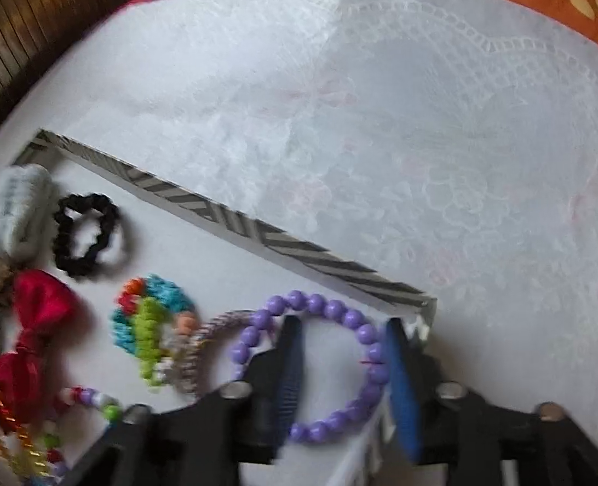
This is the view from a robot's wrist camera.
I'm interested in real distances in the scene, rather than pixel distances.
- What is the Euclidean distance between point (337, 58) and point (337, 172)? No need to be exact.
- 8 centimeters.
- Find the distance between point (574, 5) and the camera. No need to be exact.
- 16 centimeters.
- Tell me which of point (98, 42) and point (263, 362) is more distant from the lens.
- Point (98, 42).
- So how far away from us is point (337, 172) in this picture? No need to be exact.
- 20 centimeters.
- Where along the depth axis is point (337, 58), counting from the camera? No need to be exact.
- 20 centimeters.
- Depth of point (423, 58) from the viewer? No need to be exact.
- 19 centimeters.
